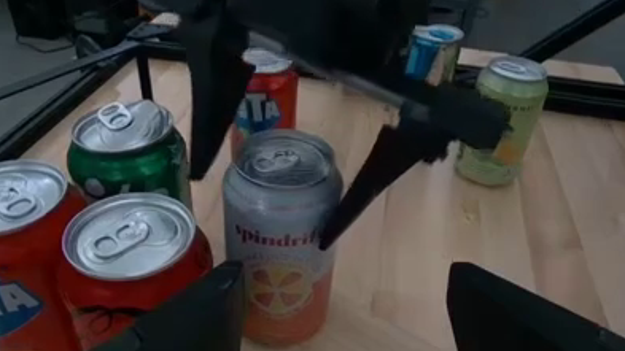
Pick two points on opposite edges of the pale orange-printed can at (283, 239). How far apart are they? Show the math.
True span ≈ 13.4 cm
Opposite edges: (283, 129), (283, 345)
Apparent span = 345 − 129 = 216 px
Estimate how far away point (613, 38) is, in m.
3.103
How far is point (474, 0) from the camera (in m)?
3.382
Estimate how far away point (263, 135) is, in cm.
29.4
